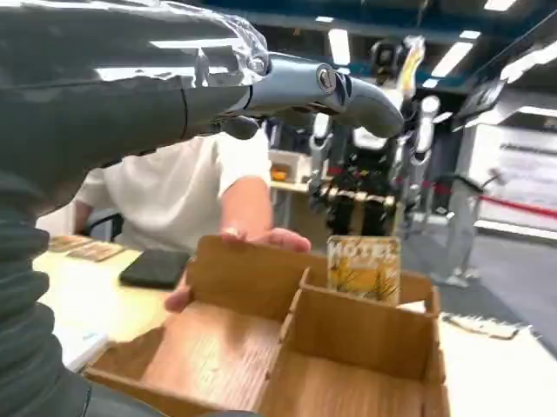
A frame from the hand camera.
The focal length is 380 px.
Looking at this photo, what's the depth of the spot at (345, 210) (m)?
2.24 meters.
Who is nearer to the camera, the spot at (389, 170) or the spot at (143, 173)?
The spot at (143, 173).
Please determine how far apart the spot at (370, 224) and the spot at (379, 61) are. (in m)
0.95 meters.
